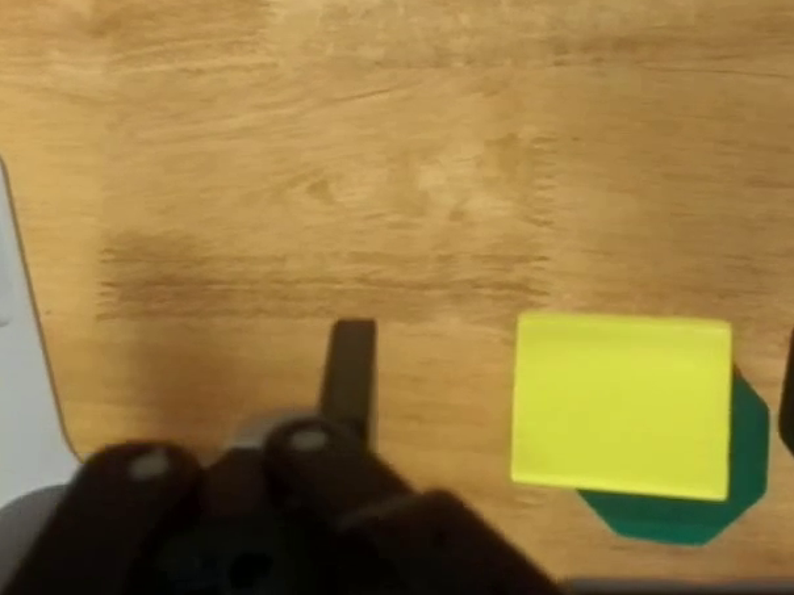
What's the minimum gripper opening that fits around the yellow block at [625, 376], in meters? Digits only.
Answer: 0.033
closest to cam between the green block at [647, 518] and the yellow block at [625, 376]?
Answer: yellow block
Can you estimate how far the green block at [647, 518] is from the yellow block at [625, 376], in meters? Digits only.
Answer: 0.040
